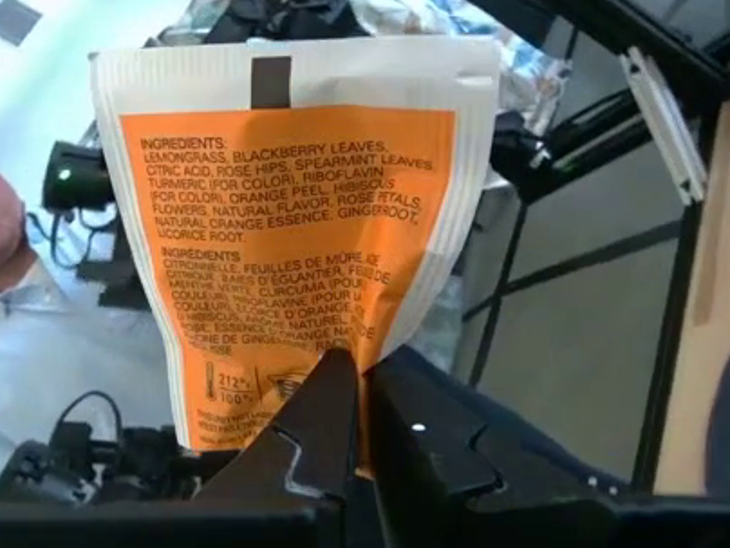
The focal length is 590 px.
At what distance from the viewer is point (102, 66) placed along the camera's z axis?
95 millimetres

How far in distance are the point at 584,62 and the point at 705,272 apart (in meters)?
2.866

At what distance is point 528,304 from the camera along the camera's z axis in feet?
7.729

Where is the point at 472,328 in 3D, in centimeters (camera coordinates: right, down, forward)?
(47.6, 24.4, 268.7)

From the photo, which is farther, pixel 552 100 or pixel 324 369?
pixel 552 100

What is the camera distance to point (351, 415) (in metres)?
0.078

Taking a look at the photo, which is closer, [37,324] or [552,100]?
[37,324]

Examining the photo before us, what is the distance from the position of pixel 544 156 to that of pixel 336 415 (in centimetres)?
75.9

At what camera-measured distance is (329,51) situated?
89 millimetres

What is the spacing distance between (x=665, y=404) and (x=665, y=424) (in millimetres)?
17

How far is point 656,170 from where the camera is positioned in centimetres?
68.6

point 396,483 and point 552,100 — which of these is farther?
point 552,100

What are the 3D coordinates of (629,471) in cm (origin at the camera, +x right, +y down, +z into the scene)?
(20.4, 15.3, 46.9)

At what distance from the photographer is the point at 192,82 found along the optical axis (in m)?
0.092

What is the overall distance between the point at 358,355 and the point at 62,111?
3525mm

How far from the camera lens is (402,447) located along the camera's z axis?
81 mm

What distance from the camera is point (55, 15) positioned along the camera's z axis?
3.216 meters

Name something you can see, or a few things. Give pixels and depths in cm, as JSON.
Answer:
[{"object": "orange-red tea sachet", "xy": [293, 232], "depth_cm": 9.9}]
